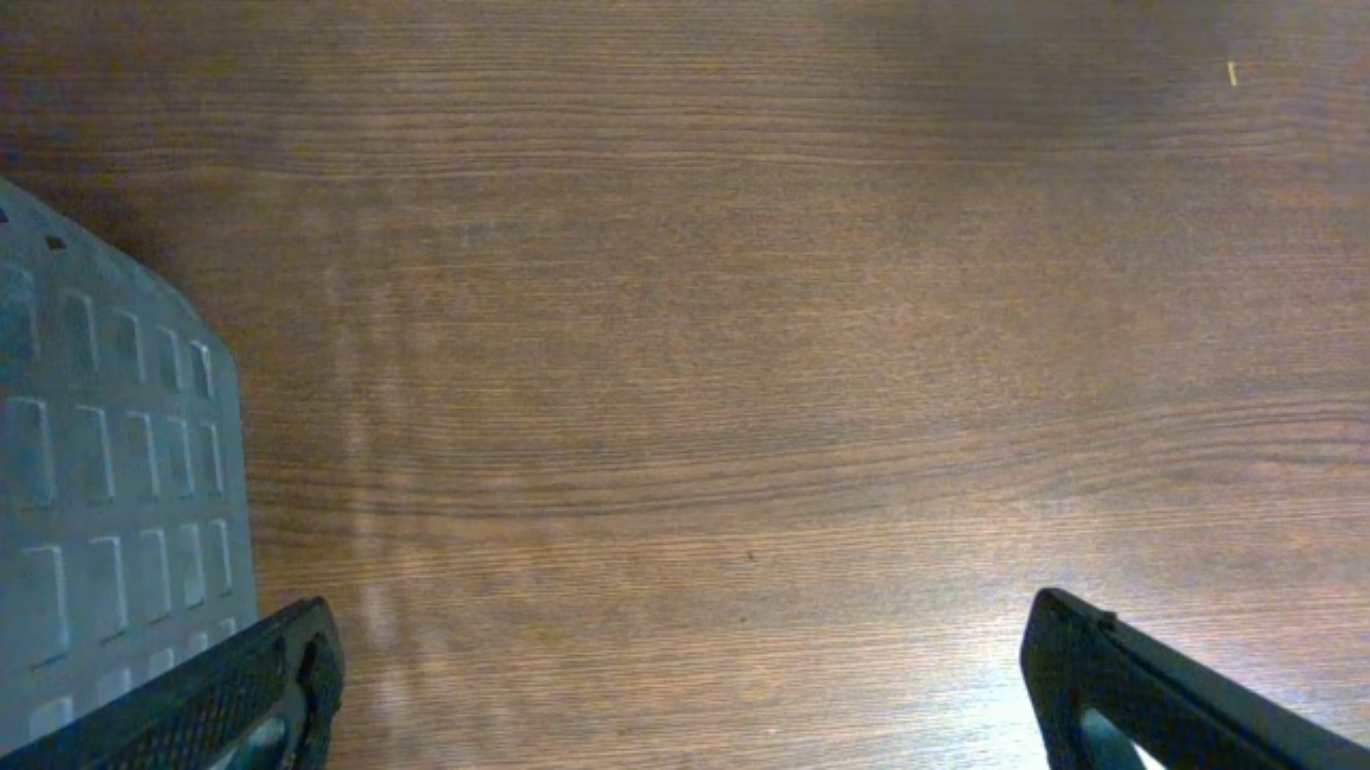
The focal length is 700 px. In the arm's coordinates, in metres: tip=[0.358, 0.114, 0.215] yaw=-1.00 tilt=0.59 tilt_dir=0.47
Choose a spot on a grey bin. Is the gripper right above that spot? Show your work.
Grey bin: at (125, 548)
Where the gripper would land: (652, 525)
Error right in the picture ~ -0.165 m
Error up in the picture ~ -0.002 m
Picture right, in the arm's axes = (cos(yaw), sin(yaw)) = (cos(-1.00), sin(-1.00)) = (0.540, -0.841)
Picture up, in the arm's axes = (-sin(yaw), cos(yaw)) = (0.841, 0.540)
Move = error right * picture right + error up * picture up = -0.165 * (0.540, -0.841) + (-0.002) * (0.841, 0.540) = (-0.091, 0.138) m
Goal = tip + move = (0.358, 0.114) + (-0.091, 0.138) = (0.267, 0.252) m
Length of the move = sqrt((-0.091)**2 + 0.138**2) = 0.165 m
Lined up (within 0.02 m)? 0.165 >= 0.02, so no
